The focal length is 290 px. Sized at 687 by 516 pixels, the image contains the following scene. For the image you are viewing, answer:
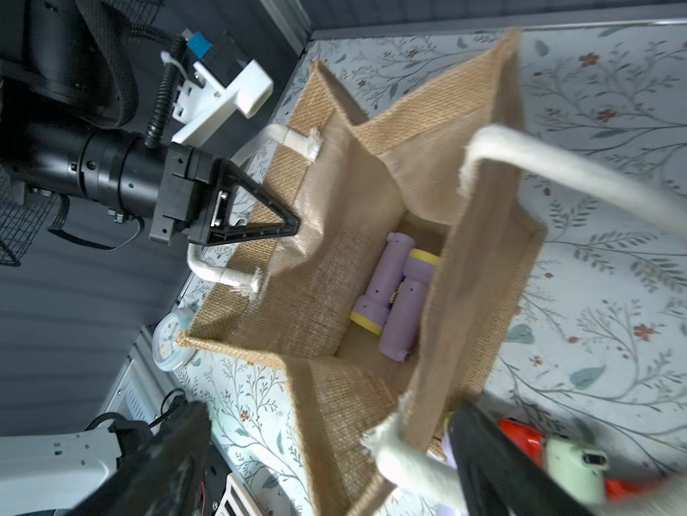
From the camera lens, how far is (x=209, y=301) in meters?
0.229

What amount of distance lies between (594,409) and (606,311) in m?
0.085

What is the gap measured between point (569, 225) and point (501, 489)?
33.1 centimetres

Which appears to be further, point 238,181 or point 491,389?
point 491,389

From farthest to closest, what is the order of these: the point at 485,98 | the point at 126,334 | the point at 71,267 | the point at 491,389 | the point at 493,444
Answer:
1. the point at 126,334
2. the point at 71,267
3. the point at 491,389
4. the point at 485,98
5. the point at 493,444

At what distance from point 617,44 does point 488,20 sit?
0.552 ft

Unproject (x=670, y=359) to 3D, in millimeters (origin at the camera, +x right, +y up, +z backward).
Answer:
(279, -81, -259)

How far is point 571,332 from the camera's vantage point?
11.57 inches

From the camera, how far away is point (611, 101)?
329 mm

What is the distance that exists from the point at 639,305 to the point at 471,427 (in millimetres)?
304

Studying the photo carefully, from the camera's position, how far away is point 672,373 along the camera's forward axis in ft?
0.841

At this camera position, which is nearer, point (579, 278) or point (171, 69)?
point (171, 69)

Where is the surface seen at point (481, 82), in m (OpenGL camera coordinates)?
(0.070, 0.083, -0.148)

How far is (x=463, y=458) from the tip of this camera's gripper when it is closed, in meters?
0.040

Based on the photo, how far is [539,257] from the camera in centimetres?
32.2

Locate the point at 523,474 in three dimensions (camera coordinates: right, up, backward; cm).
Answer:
(3.9, -4.4, -6.6)

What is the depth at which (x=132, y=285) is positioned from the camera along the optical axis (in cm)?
58.6

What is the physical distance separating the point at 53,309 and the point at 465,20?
32.93 inches

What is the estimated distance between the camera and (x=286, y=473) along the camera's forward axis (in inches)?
15.52

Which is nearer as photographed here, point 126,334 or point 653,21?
point 653,21

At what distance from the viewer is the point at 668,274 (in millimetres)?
273

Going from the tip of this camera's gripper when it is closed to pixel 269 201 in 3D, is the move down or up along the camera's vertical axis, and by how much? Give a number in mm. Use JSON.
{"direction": "up", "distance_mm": 93}

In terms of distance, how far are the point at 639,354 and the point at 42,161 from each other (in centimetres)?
49.1

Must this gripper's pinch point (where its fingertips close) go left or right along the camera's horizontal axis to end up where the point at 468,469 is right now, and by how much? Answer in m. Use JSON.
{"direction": "right", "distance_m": 0.040}

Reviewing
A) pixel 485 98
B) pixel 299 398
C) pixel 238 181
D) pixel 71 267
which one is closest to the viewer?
pixel 485 98

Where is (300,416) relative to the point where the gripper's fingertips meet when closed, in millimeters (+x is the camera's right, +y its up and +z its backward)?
(-22, -36, -72)

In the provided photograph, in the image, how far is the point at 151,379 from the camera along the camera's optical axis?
57.9 centimetres
